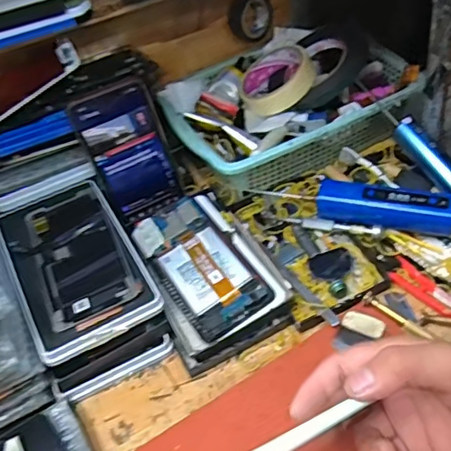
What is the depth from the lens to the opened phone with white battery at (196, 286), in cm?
50.3
